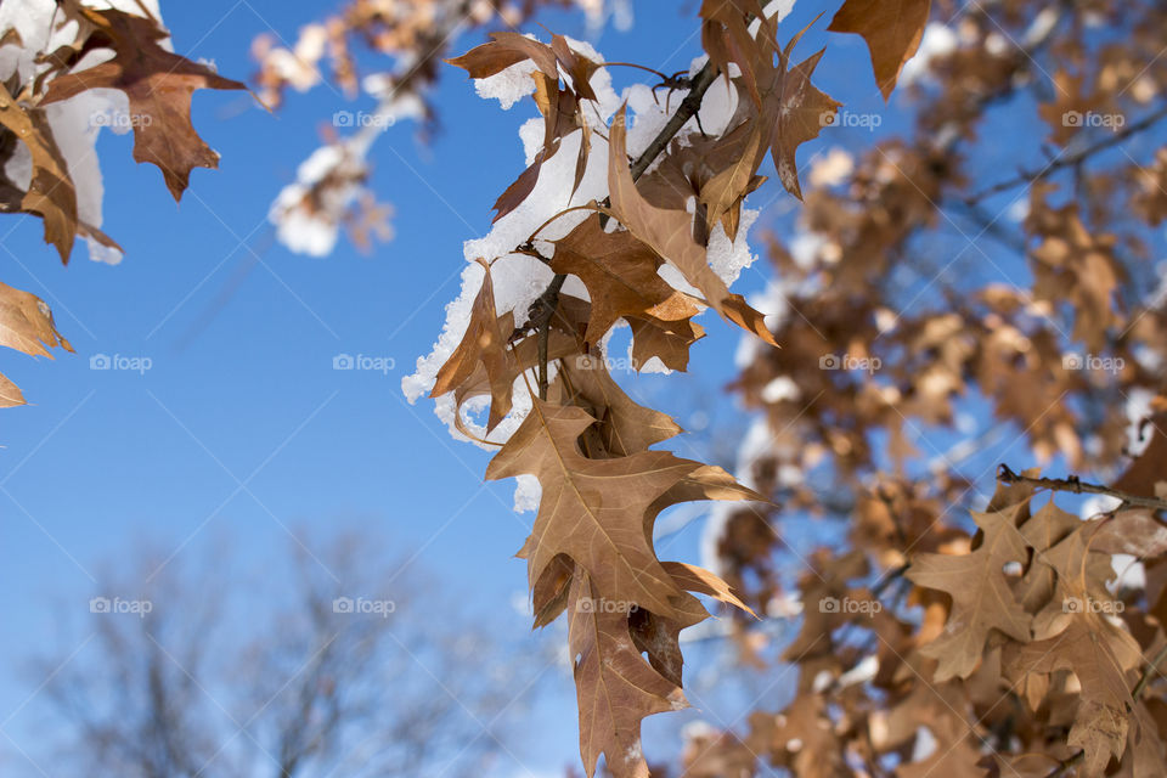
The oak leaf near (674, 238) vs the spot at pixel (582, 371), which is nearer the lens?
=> The oak leaf near (674, 238).
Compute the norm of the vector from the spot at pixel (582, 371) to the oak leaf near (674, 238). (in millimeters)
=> 121 mm.
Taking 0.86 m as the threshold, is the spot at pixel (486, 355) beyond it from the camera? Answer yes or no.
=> No.
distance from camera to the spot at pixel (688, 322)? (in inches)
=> 16.7 in.
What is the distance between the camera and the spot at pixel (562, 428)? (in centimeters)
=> 39.4 cm.
